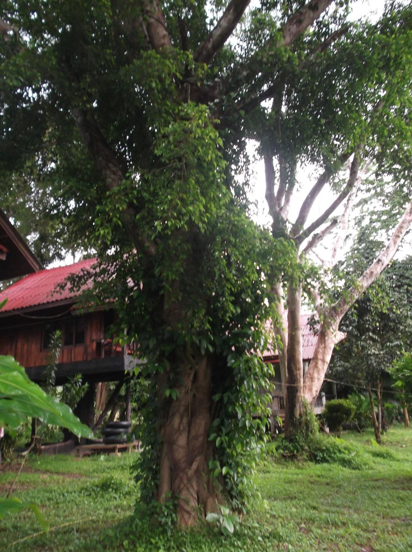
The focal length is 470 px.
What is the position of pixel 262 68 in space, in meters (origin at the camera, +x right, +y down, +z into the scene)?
(0.80, -2.91, 6.58)

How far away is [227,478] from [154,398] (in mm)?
1239

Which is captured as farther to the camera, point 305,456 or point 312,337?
point 312,337

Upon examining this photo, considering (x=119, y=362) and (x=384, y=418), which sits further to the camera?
(x=384, y=418)

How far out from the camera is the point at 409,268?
17.2 metres

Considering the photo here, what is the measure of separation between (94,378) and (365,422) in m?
10.4

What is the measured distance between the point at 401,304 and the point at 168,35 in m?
11.9

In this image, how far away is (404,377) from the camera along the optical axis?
8273 mm

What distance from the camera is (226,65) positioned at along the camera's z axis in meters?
7.18

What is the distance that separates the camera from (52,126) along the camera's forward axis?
298 inches

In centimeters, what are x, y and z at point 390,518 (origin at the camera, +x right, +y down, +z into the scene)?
(226, 297, 574)

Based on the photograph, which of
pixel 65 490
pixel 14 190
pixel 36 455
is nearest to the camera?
pixel 65 490

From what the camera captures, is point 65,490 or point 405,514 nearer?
point 405,514

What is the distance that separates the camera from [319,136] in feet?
22.5

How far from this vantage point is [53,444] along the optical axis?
1398 centimetres

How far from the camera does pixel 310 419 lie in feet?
34.8

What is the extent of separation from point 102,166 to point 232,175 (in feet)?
6.02

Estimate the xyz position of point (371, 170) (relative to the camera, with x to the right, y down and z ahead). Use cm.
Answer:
(396, -254, 1126)

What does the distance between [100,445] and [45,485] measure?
507 cm

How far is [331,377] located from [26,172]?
531 inches

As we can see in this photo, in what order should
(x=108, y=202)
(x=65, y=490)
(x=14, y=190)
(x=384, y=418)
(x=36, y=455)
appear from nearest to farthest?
(x=108, y=202), (x=65, y=490), (x=14, y=190), (x=36, y=455), (x=384, y=418)

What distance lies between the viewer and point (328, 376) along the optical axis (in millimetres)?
17750

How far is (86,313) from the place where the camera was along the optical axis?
1377 centimetres
